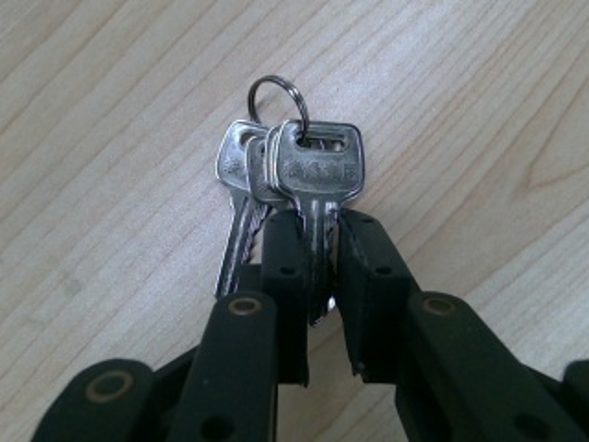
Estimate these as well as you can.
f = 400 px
Question: How far off is the spot at [558, 135] from whoever took this picture (centimetres)?
Answer: 11.4 centimeters

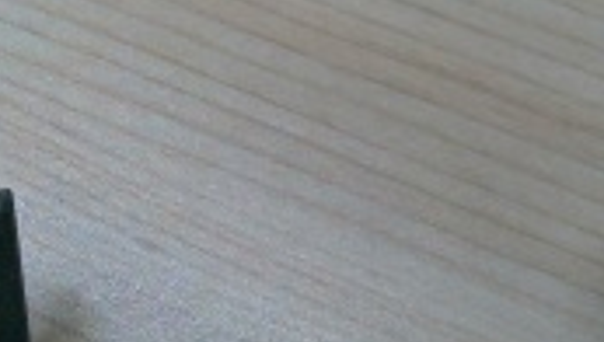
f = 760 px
Question: How far off is the spot at [302, 340] from whoever took this picture (centimetres)?
Answer: 9.9 centimeters

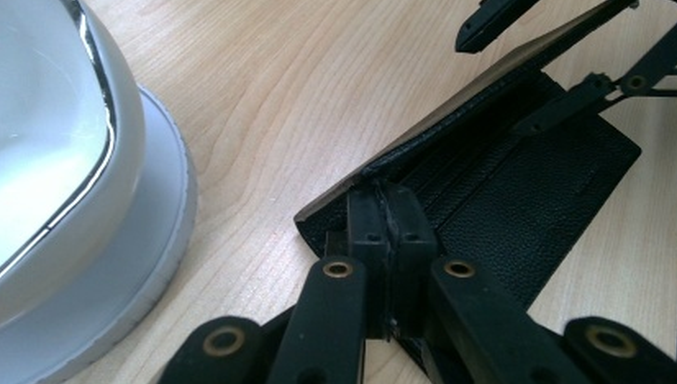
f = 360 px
Question: How far off is the spot at [387, 64] from whoever took this picture (centimetres)?
Answer: 23.7 centimeters

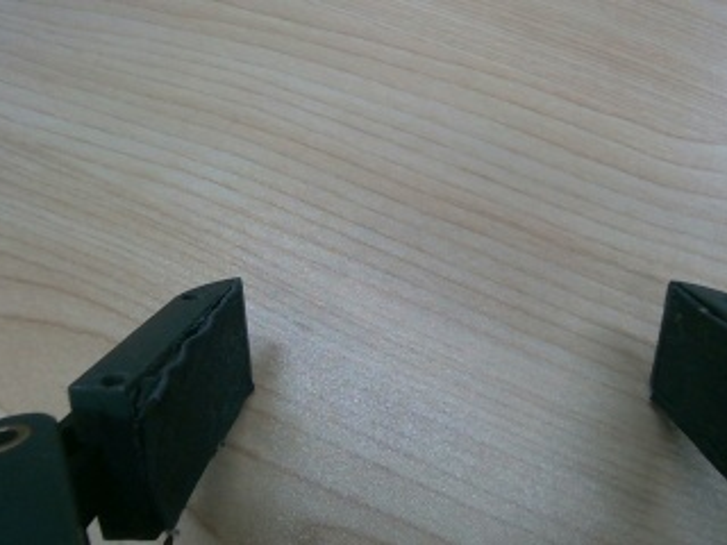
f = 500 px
Question: How far off is the spot at [89, 300] from whoever took this picture (centimetres)?
Answer: 11.4 centimeters

